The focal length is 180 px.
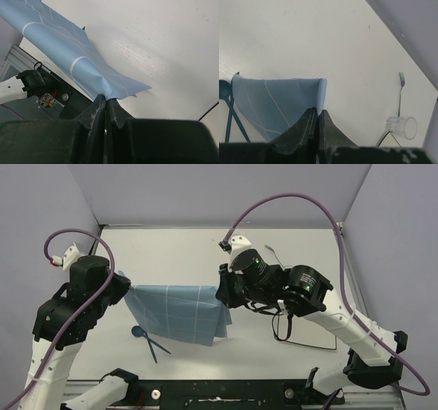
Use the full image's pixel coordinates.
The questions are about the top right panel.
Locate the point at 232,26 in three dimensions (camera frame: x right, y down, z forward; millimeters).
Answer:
(-226, -129, 420)

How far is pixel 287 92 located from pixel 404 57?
28.45 inches

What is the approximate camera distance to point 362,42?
658 mm

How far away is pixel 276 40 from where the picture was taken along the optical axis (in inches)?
18.84

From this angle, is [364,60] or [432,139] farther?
[432,139]

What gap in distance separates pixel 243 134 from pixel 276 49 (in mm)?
230

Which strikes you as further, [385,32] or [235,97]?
[385,32]

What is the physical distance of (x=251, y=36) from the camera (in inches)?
17.46

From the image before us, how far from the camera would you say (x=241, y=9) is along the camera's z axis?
17.07 inches

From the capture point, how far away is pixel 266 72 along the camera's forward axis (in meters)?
0.459

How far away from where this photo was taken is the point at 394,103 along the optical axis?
0.741 metres

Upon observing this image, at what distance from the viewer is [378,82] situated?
695 mm

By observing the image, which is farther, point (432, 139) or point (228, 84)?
point (432, 139)

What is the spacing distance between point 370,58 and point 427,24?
259 millimetres

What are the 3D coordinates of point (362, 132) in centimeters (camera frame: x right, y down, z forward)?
(12.0, 18.0, 63.5)

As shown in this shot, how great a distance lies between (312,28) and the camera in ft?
1.780

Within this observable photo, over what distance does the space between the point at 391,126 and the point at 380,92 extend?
137 millimetres
